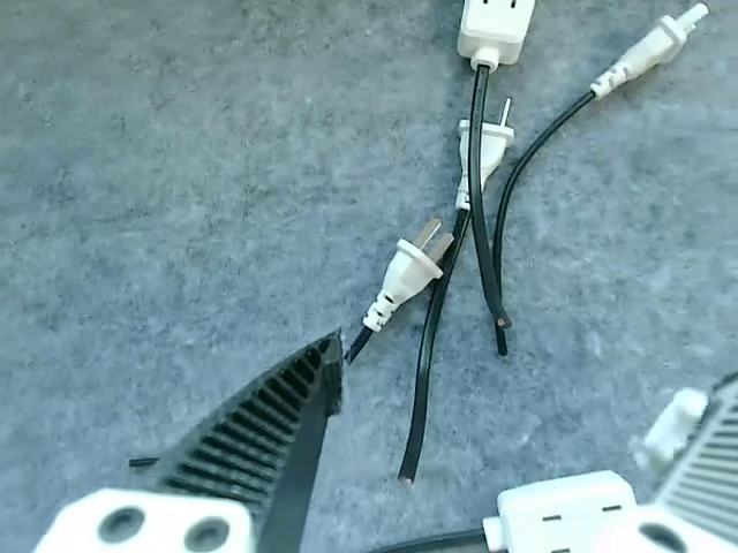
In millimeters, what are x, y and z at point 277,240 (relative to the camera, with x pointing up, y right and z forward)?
(20, -45, 263)

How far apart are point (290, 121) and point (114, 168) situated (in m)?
0.101

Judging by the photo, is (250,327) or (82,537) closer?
(82,537)

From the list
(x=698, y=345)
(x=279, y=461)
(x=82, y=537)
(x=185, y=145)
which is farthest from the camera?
(x=185, y=145)

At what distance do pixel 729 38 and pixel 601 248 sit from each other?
13.2cm

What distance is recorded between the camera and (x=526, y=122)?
262mm

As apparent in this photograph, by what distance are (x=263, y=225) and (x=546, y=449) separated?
0.554 ft

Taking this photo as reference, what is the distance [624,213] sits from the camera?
0.243 metres

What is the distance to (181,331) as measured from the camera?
0.848 feet

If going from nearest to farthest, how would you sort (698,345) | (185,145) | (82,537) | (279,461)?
(82,537) → (279,461) → (698,345) → (185,145)

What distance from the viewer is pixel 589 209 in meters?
0.246

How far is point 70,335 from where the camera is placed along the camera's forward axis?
26.7cm

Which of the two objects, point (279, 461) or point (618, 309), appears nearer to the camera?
point (279, 461)

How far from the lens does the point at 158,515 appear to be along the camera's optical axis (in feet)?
0.241

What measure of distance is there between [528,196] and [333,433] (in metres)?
0.145

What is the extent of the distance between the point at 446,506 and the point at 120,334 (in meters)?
0.176

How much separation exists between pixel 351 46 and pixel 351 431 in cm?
20.1

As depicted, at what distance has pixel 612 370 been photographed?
22.6 centimetres

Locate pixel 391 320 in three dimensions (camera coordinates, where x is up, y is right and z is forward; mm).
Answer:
(-20, 12, 246)

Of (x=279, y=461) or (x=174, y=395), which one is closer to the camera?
(x=279, y=461)

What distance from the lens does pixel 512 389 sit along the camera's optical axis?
22.9cm

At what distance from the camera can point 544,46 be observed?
0.271 m

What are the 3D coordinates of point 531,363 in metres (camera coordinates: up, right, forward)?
(-0.037, 0.073, 0.231)
